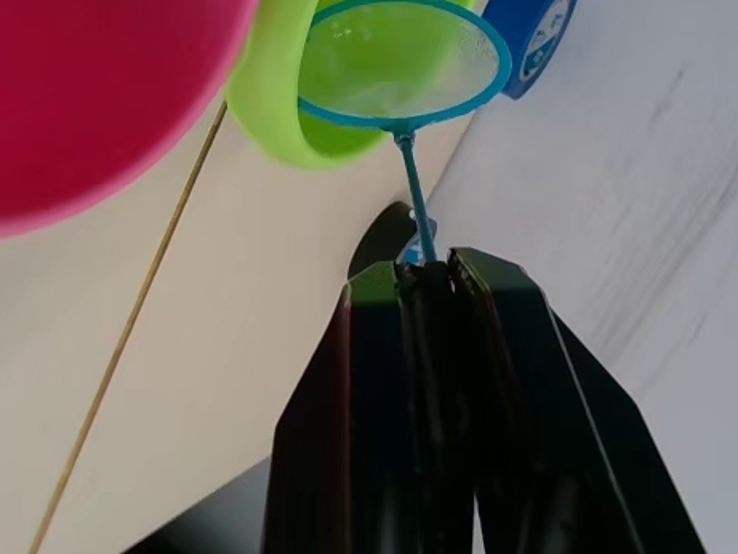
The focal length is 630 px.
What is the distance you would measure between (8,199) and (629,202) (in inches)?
21.45

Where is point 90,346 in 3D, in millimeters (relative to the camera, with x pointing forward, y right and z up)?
(275, -121, -30)

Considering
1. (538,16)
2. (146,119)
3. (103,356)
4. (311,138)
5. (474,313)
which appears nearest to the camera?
(474,313)

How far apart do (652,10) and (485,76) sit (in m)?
0.402

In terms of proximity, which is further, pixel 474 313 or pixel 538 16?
pixel 538 16

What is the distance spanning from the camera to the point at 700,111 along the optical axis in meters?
0.522

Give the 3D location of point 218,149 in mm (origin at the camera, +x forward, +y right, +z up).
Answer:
(256, -62, 52)

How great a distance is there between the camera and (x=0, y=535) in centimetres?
30.9

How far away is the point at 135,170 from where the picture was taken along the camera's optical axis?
0.119m

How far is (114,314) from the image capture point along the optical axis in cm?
27.6

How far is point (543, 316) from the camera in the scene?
7.1cm

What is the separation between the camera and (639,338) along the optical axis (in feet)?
1.896

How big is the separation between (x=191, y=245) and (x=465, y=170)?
379mm

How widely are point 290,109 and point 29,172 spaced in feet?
0.272

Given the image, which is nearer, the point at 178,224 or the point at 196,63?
the point at 196,63

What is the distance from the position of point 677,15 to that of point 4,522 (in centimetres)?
59.0

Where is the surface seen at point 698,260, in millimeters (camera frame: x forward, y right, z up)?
(546, 291, 15)

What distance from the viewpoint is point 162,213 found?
257 mm

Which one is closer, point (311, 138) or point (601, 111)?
point (311, 138)

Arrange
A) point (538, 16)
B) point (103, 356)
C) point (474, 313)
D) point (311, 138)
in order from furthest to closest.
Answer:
point (538, 16), point (103, 356), point (311, 138), point (474, 313)

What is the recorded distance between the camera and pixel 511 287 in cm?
7.5

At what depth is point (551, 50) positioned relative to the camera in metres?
0.531
